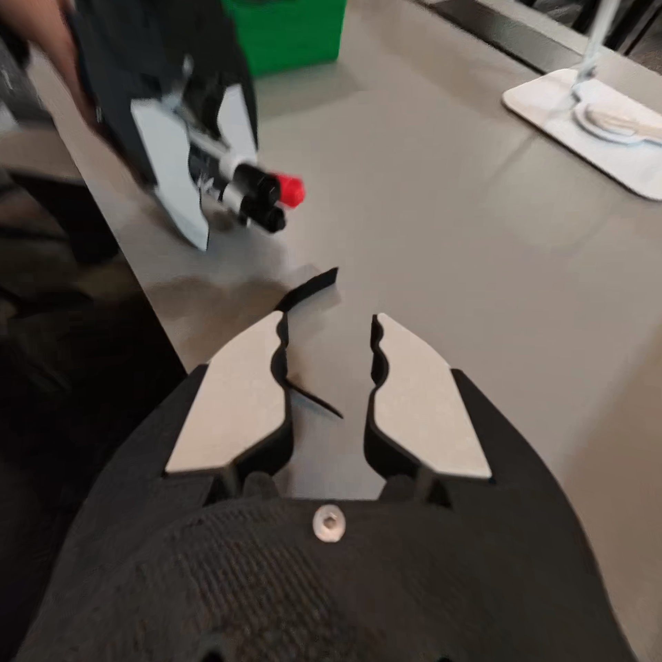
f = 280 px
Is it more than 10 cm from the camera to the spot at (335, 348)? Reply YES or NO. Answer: YES
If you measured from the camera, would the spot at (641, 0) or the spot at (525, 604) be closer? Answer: the spot at (525, 604)
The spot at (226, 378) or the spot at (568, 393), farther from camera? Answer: the spot at (568, 393)
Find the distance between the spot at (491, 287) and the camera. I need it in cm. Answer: around 23.8 cm
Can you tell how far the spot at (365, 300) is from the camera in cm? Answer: around 22.5 cm
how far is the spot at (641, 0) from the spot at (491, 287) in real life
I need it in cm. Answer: around 203.6 cm
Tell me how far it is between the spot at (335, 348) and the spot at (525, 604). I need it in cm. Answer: around 16.8 cm
